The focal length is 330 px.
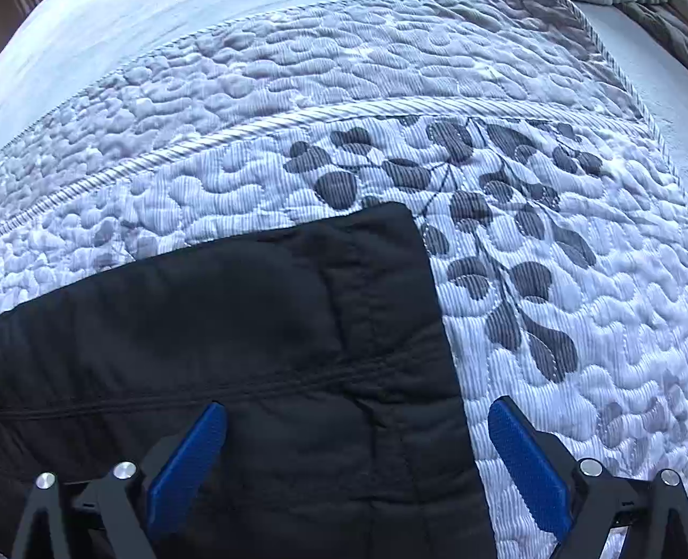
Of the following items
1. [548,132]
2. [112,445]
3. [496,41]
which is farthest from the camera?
[496,41]

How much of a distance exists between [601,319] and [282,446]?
20.8cm

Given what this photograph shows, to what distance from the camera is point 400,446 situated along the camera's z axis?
5.38 inches

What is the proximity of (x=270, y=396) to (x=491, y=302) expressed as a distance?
0.433 ft

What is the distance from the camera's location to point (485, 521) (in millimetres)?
114

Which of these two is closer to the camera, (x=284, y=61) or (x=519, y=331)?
(x=519, y=331)

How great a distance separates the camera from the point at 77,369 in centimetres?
15.0

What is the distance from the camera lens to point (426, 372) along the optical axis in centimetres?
14.6

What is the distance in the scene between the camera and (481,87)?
22.5 centimetres

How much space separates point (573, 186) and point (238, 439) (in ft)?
0.90

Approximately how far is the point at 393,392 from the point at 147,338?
5.37 inches

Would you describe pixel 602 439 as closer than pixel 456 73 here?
Yes

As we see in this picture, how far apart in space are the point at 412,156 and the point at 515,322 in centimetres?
12.7

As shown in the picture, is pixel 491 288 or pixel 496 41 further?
pixel 496 41

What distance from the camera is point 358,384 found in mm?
148

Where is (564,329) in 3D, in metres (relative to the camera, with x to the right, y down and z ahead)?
(0.135, 0.028, 0.167)

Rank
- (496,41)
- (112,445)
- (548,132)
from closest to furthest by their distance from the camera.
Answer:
1. (112,445)
2. (548,132)
3. (496,41)

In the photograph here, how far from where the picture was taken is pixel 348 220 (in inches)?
6.77

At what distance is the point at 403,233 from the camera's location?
0.535 feet

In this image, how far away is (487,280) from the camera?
183 mm

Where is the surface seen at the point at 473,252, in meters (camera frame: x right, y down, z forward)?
(0.078, -0.017, 0.188)

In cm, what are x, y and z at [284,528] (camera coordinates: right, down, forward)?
(-3.1, 12.0, 12.4)

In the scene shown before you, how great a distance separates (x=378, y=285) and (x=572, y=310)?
0.13 meters
